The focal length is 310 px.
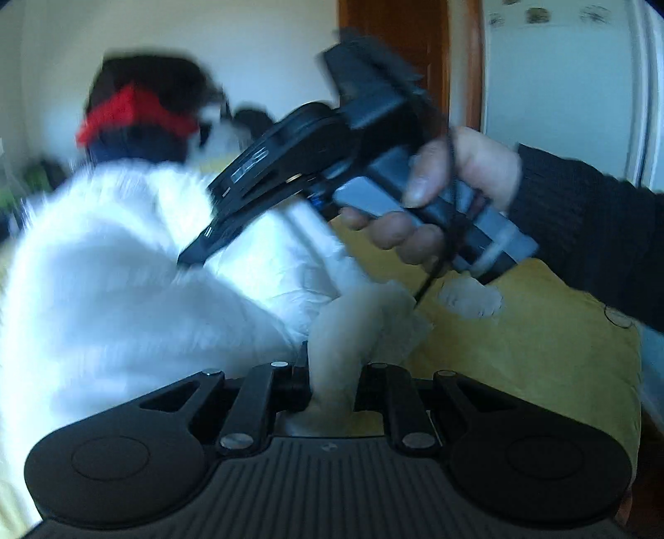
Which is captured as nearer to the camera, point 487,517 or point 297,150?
point 487,517

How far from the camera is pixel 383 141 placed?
16.3cm

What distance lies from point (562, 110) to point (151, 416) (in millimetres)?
1247

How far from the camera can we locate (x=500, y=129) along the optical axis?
3.478 feet

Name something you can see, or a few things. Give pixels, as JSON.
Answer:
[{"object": "dark sleeve", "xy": [593, 231]}, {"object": "yellow bedspread", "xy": [518, 344]}, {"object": "white garment", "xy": [124, 270]}]

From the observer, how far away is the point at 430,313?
25.8 cm

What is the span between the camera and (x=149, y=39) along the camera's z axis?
4.394ft

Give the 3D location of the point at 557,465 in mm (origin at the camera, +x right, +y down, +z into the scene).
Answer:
(46, 39, 42)

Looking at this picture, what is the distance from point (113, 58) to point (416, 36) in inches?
78.34

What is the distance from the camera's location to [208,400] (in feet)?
0.251

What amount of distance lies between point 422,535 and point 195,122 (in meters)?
1.797

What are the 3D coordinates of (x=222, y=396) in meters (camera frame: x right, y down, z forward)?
(-0.033, 0.037, 0.085)

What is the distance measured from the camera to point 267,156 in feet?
0.462

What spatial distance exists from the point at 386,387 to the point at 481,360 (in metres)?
0.157

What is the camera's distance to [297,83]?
69.91 inches

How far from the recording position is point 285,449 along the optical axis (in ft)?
0.189

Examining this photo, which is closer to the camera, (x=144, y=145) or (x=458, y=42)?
(x=144, y=145)

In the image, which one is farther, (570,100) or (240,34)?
(240,34)
